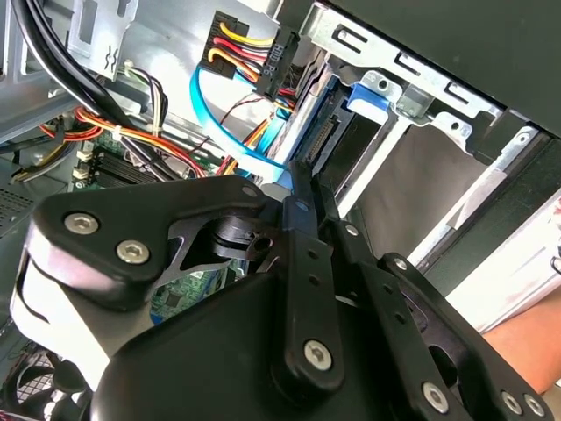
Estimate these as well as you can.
For the disk at (329,132) versus point (328,405), the deeper object is the disk at (329,132).
Relative to the camera, point (301,160) sits at a depth of 0.161 m.
Between the disk at (329,132) and point (463,364), the distance is 0.103 m.
